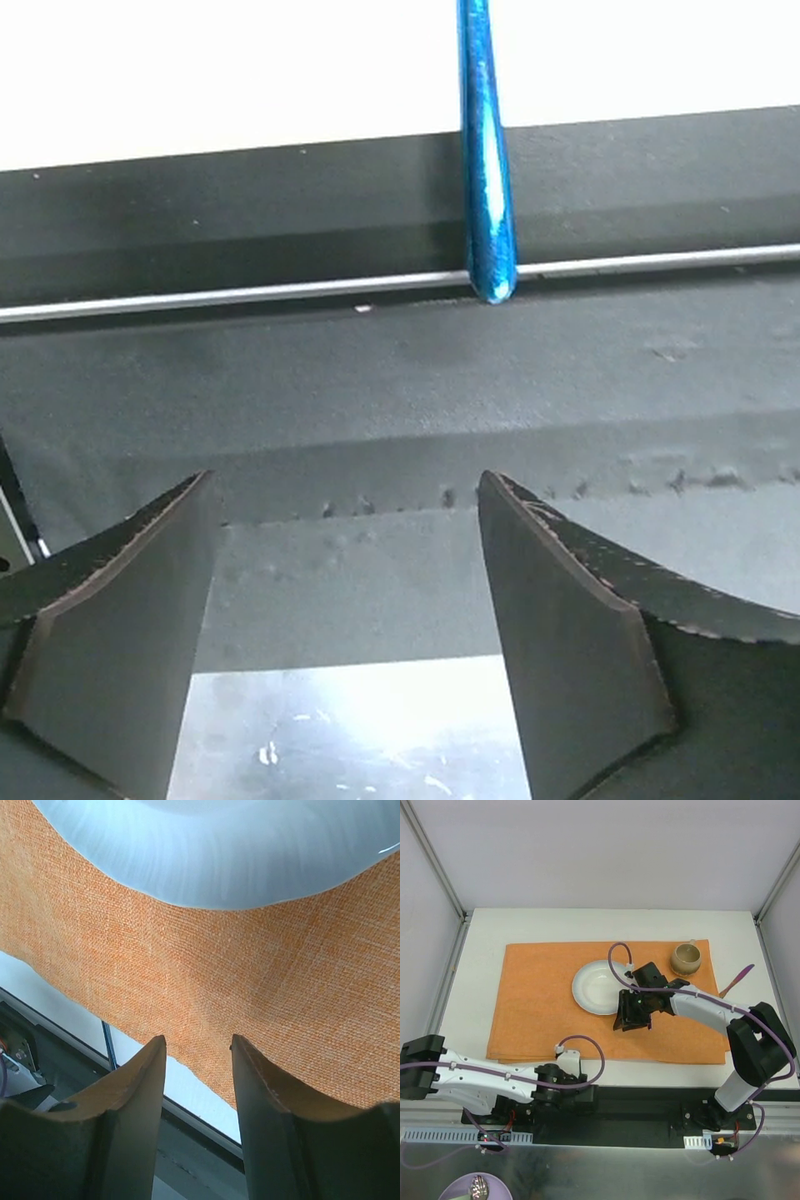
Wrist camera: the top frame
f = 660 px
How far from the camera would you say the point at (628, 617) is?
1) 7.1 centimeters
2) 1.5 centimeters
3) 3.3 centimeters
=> 1)
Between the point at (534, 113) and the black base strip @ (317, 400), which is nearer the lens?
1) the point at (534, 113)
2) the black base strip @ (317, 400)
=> 1)
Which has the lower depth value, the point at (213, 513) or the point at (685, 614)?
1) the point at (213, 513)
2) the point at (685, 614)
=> 2)
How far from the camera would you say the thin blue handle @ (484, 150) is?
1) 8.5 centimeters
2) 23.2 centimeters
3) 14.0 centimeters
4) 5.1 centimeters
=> 3)
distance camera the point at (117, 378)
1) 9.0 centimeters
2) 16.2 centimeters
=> 2)
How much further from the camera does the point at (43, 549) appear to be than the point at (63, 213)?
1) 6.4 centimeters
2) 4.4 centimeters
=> 2)
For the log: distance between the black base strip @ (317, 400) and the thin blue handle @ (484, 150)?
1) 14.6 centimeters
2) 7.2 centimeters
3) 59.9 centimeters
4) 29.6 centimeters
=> 2)
